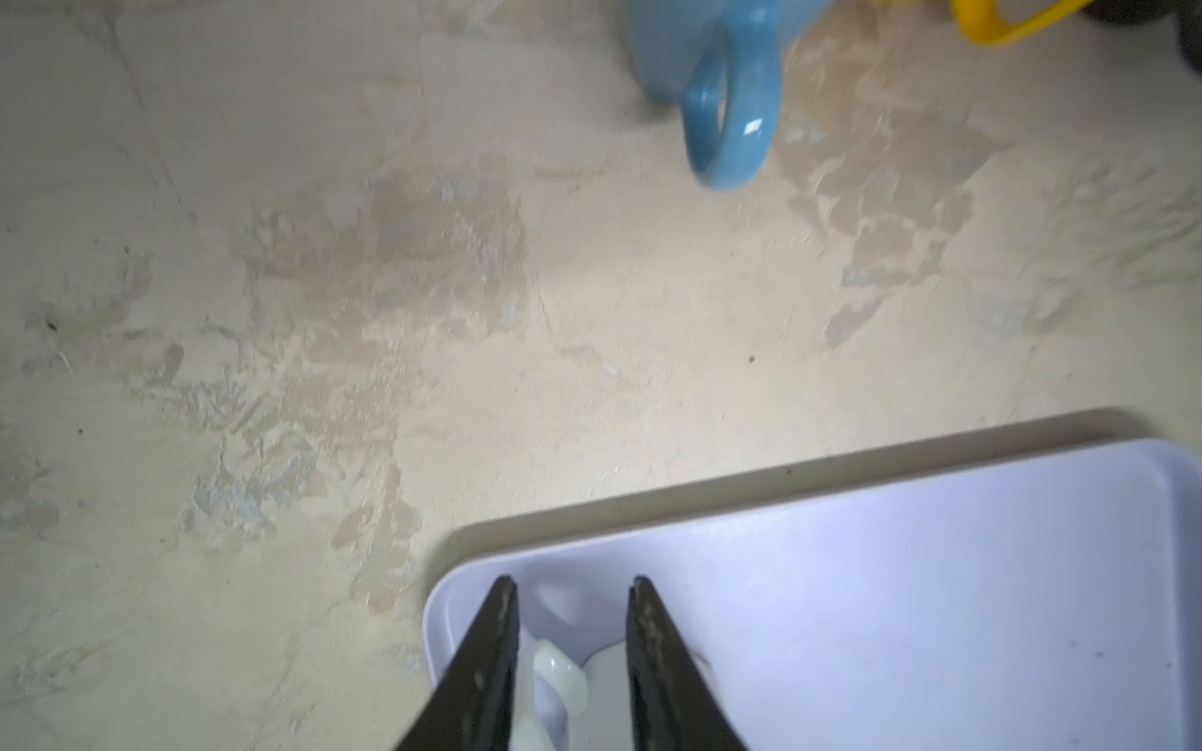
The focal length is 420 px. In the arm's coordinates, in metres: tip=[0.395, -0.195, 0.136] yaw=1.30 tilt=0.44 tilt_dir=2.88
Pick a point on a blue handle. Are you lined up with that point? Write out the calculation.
Blue handle: pixel (736, 74)
Where the gripper would land: (582, 465)
Gap right in the image: about 0.043 m
Gap up in the image: about 0.124 m
Image right, in the arm's axes = (cos(yaw), sin(yaw)) = (cos(1.30), sin(1.30)) = (0.267, 0.964)
Image up, in the arm's axes = (-sin(yaw), cos(yaw)) = (-0.964, 0.267)
Move = gap right * image right + gap up * image up = 0.043 * (0.267, 0.964) + 0.124 * (-0.964, 0.267) = (-0.108, 0.075) m
Goal = tip + move = (0.395, -0.195) + (-0.108, 0.075) = (0.287, -0.120) m
Length of the move = sqrt((-0.108)^2 + 0.075^2) = 0.131 m
Lined up (within 0.02 m)? 0.131 >= 0.02, so no
